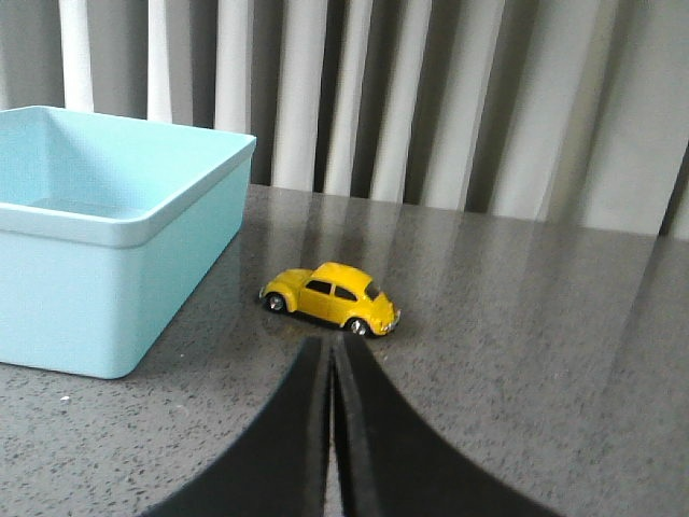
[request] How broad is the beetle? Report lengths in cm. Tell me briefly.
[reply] Somewhere near 4.7 cm.
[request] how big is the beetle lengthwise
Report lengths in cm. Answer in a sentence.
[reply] I'd say 10.7 cm.
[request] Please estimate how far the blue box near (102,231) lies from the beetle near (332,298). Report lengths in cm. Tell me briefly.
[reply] Around 18.2 cm, point to point.
